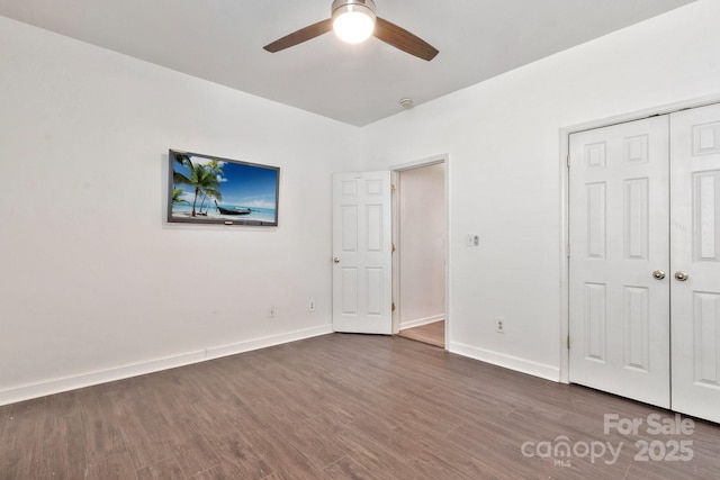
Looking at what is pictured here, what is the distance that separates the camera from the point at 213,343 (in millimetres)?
3447

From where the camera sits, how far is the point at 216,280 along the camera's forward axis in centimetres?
347

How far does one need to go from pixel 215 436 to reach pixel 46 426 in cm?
114

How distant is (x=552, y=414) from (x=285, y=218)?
10.4 feet

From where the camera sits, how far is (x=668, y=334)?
2.37 m

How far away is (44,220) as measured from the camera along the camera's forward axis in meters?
2.62

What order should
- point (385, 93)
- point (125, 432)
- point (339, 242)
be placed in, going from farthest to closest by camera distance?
point (339, 242)
point (385, 93)
point (125, 432)

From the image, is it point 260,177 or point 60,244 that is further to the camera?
point 260,177

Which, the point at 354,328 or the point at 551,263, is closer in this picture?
the point at 551,263

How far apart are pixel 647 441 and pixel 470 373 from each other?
4.11 feet

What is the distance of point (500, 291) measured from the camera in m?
3.28

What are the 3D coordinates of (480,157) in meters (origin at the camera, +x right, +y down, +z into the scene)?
(1.24, -0.84, 3.46)

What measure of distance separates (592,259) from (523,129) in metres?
1.29

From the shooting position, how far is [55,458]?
186 cm

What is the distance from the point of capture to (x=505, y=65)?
3.11 m

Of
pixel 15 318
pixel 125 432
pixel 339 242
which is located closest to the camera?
pixel 125 432

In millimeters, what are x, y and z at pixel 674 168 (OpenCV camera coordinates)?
(2190, -502, 2348)

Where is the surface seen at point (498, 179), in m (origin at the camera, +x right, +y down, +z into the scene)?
(1.36, -0.60, 3.31)

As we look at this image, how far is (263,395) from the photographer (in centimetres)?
261

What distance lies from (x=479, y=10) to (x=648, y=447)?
296 centimetres

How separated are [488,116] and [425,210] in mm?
1792

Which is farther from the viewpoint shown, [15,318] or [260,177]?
[260,177]

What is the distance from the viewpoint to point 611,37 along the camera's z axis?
2605 millimetres
